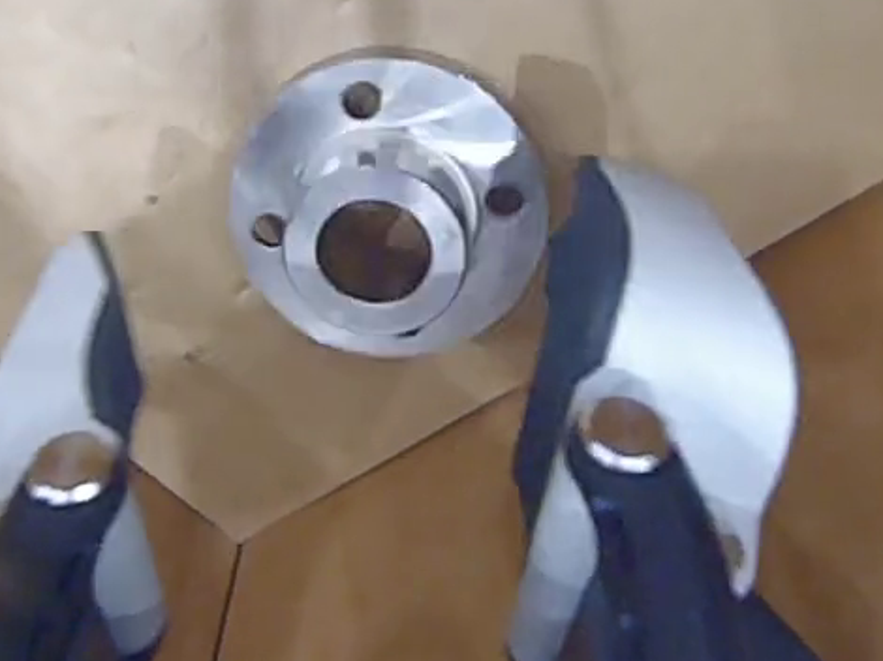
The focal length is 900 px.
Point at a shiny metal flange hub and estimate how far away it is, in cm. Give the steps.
Location: (387, 213)
Edges: (232, 205), (547, 205)
Size in the image = 547 - 232 = 315 px
Physical size ≈ 5.4 cm
Depth = focal length × physical size / size in the image = 900 × 5.4 / 315 = 15.4 cm
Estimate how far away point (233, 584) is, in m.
0.21
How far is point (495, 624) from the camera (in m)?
0.15
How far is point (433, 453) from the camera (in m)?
0.20
